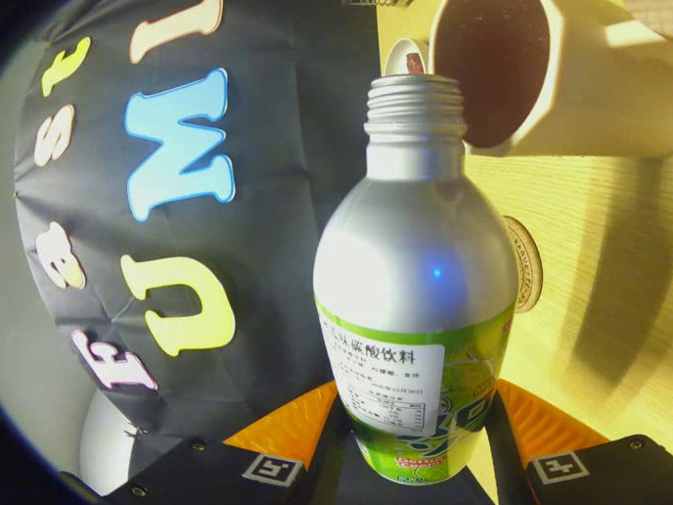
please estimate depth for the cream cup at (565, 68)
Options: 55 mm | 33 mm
55 mm
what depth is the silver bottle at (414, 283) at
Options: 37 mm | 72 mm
72 mm
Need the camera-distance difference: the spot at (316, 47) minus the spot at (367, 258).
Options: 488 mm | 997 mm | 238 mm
488 mm
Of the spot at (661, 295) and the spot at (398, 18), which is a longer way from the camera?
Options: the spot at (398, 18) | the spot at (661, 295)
the spot at (398, 18)
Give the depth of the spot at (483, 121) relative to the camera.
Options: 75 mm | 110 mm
110 mm
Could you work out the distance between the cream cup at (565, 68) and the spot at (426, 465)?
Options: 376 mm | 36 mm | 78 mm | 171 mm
171 mm
